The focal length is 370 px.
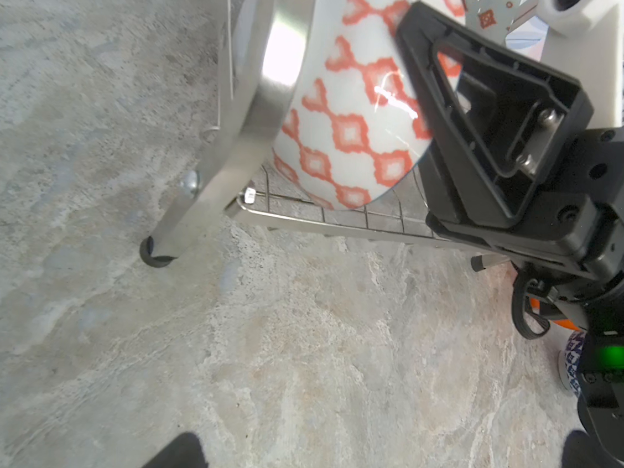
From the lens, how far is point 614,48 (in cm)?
14.3

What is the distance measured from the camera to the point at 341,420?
0.242 metres

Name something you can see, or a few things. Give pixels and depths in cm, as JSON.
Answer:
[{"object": "lattice bowl", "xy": [354, 128], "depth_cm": 13.3}]

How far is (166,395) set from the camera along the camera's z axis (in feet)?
0.638

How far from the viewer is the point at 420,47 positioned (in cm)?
12.5

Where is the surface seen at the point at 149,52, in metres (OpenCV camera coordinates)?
(-0.088, -0.096, 0.233)

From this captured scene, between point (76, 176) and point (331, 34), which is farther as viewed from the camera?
point (76, 176)

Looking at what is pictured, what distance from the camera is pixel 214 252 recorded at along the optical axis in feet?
0.736

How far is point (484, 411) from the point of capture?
326mm

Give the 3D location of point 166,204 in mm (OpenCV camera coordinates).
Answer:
(-74, -14, 217)

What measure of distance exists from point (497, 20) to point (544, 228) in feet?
0.598

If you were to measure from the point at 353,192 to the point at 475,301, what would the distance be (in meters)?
0.274

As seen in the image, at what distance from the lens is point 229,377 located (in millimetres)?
212

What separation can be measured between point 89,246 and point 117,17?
121 mm

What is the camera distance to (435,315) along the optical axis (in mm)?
320

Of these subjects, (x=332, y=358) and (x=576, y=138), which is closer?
(x=576, y=138)

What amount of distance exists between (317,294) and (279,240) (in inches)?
1.69

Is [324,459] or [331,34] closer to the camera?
[331,34]
